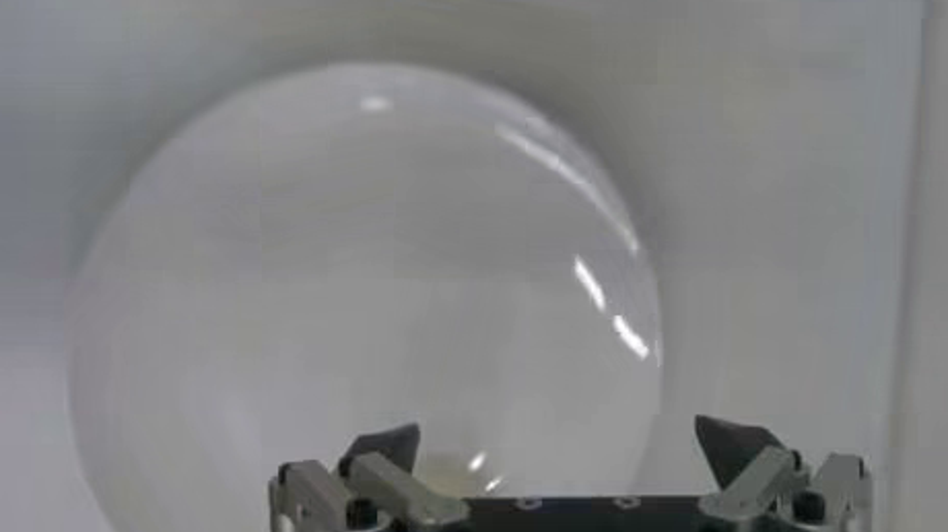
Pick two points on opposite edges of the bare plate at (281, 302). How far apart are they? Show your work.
Physical size ≈ 31.0 cm
Opposite edges: (80, 454), (624, 202)
Apparent size = √((624 - 80)² + (454 - 202)²) = 600 px
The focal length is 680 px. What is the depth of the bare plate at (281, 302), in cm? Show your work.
Distance from the camera = focal length × physical size / apparent size = 680 × 31.0 / 600 = 35.1 cm
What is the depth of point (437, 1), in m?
0.385
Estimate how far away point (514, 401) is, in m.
0.398
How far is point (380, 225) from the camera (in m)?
0.373
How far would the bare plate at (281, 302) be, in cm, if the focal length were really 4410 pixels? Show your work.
Distance from the camera = focal length × physical size / apparent size = 4410 × 31.0 / 600 = 227.8 cm
